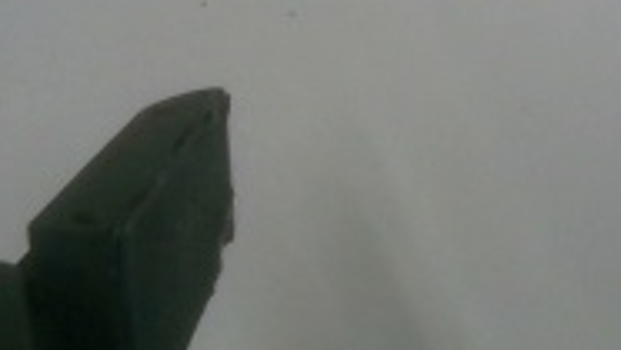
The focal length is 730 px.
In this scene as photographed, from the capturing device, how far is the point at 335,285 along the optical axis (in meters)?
0.170

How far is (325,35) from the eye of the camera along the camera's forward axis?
0.202m

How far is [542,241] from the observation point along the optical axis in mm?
177

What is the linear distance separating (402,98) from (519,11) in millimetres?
50

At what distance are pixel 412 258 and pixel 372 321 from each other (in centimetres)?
1.8

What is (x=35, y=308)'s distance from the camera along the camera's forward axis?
2.82 inches

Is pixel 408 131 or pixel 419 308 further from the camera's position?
pixel 408 131

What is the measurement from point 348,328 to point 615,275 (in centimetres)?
6.7

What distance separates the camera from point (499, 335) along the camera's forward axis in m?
0.167

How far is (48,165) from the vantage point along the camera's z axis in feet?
0.588

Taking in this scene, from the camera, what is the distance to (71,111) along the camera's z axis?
0.186 meters

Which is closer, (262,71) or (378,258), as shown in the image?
(378,258)

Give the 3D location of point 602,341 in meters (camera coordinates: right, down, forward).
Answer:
(0.068, 0.039, 0.167)

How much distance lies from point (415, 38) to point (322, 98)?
3.4 cm

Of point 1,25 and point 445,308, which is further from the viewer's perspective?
point 1,25

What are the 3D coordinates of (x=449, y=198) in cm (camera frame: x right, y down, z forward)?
(3.5, 0.6, 18.2)

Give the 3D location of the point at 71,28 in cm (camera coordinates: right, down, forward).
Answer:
(-6.2, -3.9, 19.7)

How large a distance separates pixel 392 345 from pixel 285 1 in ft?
0.328

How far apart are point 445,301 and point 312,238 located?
0.034 meters

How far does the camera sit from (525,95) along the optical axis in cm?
19.7

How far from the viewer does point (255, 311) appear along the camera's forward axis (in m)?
0.167
